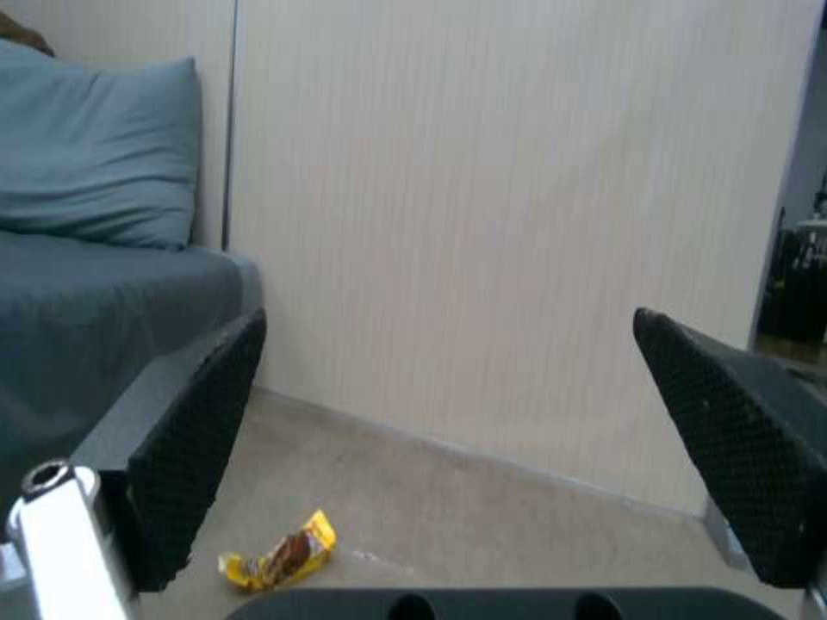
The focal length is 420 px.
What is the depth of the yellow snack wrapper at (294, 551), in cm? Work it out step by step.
Physical span ≈ 17.1 cm
Endpoints: (229, 581), (334, 533)
Span in the image = √((334 - 229)² + (581 - 533)²) = 115 px
Distance = focal length · physical span / span in the image = 420 · 17.1 / 115 = 62.5 cm
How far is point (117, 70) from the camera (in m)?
1.211
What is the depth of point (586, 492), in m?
1.023
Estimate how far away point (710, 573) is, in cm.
82.6
